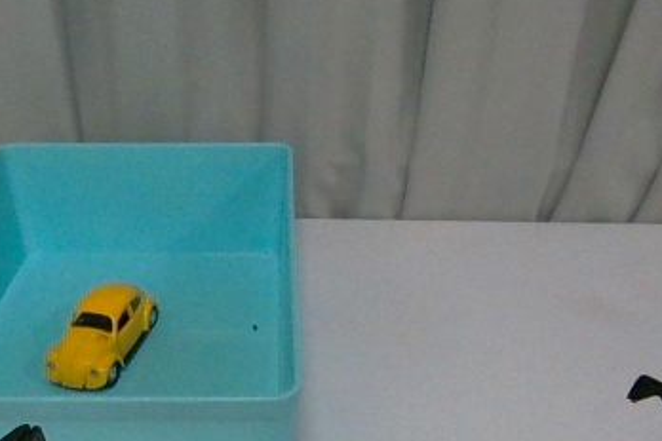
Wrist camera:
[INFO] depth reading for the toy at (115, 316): 49.0 cm
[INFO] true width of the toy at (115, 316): 4.8 cm
